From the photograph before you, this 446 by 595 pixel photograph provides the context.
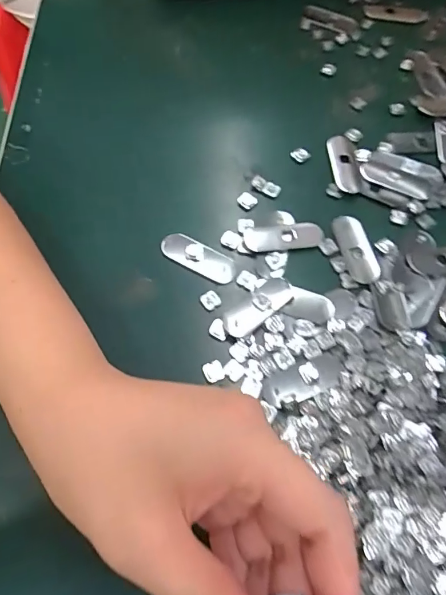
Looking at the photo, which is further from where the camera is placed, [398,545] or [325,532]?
[398,545]

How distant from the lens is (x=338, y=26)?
0.36 metres

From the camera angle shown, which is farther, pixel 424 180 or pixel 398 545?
pixel 424 180

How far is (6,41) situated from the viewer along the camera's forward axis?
31.65 inches

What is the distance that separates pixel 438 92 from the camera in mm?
336

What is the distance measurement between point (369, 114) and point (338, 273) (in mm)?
138

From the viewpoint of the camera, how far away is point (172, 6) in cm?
36.5

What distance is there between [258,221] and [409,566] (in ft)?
0.67

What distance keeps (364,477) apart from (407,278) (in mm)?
121

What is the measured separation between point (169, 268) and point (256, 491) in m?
0.16

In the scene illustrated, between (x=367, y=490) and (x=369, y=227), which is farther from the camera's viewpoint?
(x=369, y=227)

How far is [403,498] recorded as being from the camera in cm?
21.2

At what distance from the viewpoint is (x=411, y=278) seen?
0.877 feet

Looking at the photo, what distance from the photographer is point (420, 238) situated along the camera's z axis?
0.28m

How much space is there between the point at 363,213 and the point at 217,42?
0.620 ft

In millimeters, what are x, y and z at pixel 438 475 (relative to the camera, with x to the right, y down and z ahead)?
(108, 89, 217)

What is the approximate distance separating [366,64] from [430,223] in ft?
0.49

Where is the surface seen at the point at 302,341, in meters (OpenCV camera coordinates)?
(0.046, 0.026, 0.251)

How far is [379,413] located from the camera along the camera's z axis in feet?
0.77

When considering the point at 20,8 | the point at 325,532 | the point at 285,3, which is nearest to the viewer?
the point at 325,532

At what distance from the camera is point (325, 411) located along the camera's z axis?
23.5cm

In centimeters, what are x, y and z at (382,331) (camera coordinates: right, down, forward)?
(9.3, 2.0, 25.4)

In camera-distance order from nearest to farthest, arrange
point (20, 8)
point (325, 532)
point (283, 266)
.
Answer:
point (325, 532) → point (283, 266) → point (20, 8)
